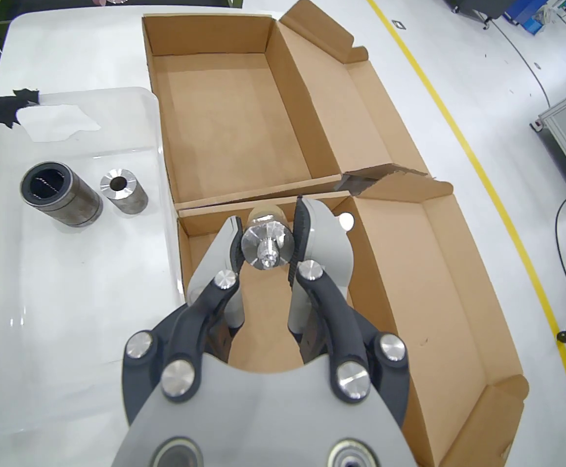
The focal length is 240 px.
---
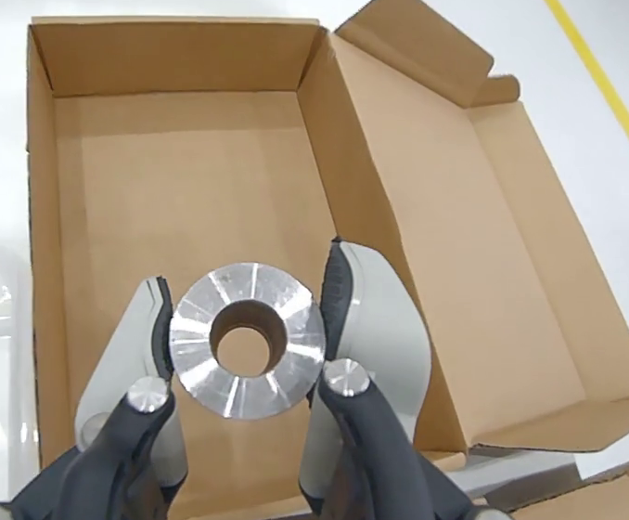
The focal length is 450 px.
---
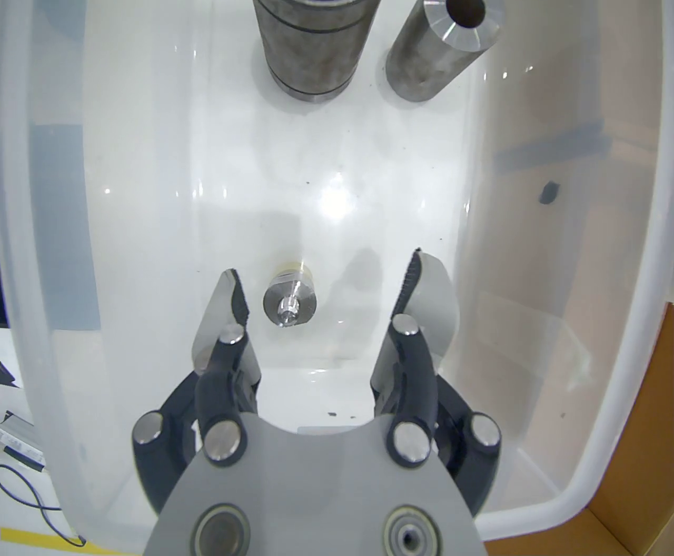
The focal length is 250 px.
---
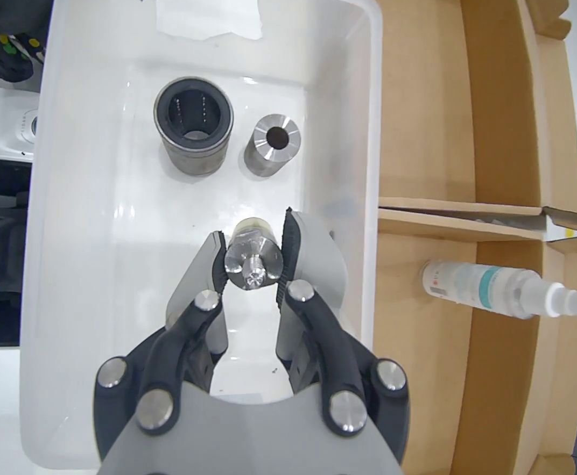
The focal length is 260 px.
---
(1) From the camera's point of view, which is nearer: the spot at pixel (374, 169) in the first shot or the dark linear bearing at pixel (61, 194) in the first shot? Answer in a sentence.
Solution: Looking at the spot at pixel (374, 169) in the first shot and the dark linear bearing at pixel (61, 194) in the first shot, what sits nearer the lens is the dark linear bearing at pixel (61, 194) in the first shot.
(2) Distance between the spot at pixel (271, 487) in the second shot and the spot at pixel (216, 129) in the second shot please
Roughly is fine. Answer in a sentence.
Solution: In the real scene, the spot at pixel (271, 487) in the second shot and the spot at pixel (216, 129) in the second shot are separated by 267 mm, point to point.
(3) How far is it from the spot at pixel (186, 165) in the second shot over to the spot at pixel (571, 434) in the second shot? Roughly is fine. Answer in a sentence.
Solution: The distance from the spot at pixel (186, 165) in the second shot to the spot at pixel (571, 434) in the second shot is 310 mm.
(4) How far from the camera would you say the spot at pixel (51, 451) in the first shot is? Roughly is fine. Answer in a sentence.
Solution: The range from the camera to the spot at pixel (51, 451) in the first shot is 213 mm.
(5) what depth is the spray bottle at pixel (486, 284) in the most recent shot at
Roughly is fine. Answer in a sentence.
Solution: Measured from the camera, the spray bottle at pixel (486, 284) in the most recent shot is 224 mm away.
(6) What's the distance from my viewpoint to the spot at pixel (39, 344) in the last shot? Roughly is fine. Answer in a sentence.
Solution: Looking through the camera, the spot at pixel (39, 344) in the last shot is about 118 mm away.
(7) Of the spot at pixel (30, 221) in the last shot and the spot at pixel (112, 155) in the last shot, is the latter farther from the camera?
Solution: yes
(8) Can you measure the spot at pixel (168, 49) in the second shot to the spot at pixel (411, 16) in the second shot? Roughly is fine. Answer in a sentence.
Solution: The straight-line distance between the spot at pixel (168, 49) in the second shot and the spot at pixel (411, 16) in the second shot is 194 mm.
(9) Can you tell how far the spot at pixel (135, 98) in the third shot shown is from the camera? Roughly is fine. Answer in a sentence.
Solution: The depth at the spot at pixel (135, 98) in the third shot shown is 117 mm.
